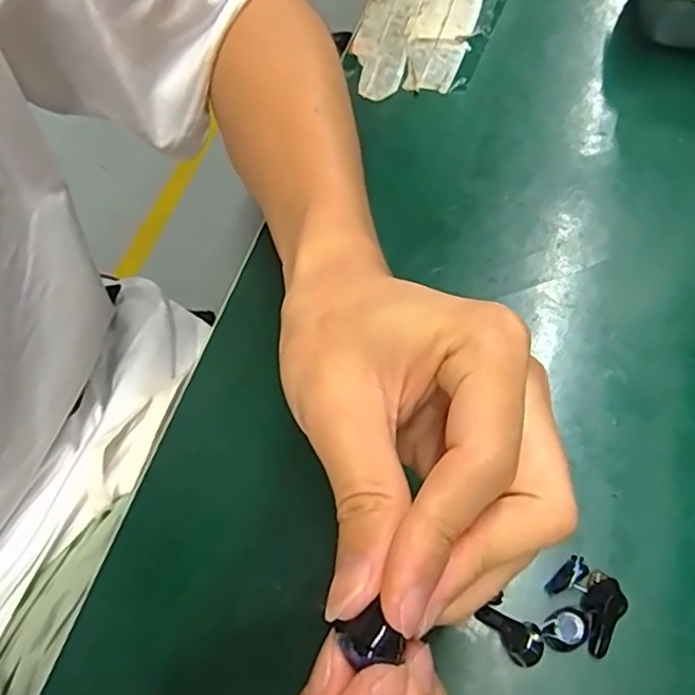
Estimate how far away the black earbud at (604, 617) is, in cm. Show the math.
Edges: (619, 585), (588, 651)
Real span ~ 3.0 cm
Span in the image = sqrt((619 - 588)**2 + (651 - 585)**2) = 73 px
Focal length ~ 620 px
Depth = focal length * real span / span in the image = 620 * 3.0 / 73 = 25.5 cm
